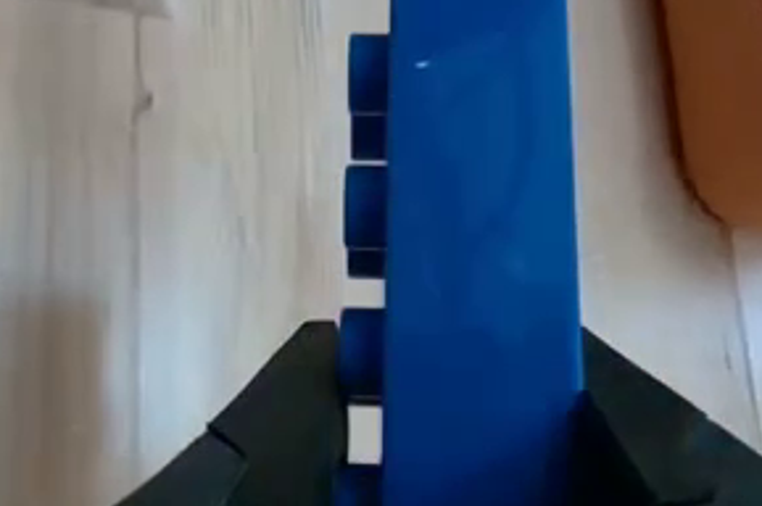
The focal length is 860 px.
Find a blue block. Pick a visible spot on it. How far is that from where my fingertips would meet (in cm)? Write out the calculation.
Where the fingertips would meet: at (415, 365), depth ≈ 10.9 cm
Blue block: at (481, 220), depth ≈ 8.9 cm
Ahead = object depth - fingertip depth = 8.9 - 10.9 = -2.0 cm
Right of the fingertips ≈ 0.5 cm
Down from the fingertips ≈ -1.8 cm
Distance = √(ahead² + right² + down²) = √((-2.0)² + 0.5² + (-1.8)²) = 2.7 cm
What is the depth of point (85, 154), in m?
0.209
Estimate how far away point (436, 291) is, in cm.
8.7
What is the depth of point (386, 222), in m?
0.091
